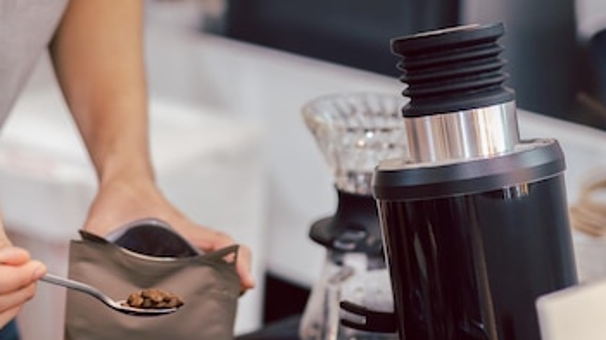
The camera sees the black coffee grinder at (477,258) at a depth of 130 centimeters.
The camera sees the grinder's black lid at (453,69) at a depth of 129 centimeters.
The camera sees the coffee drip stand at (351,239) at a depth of 160 centimeters.
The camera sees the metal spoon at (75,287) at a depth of 138 centimeters.
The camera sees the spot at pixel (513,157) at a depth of 129 centimeters.
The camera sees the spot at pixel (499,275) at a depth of 130 centimeters.
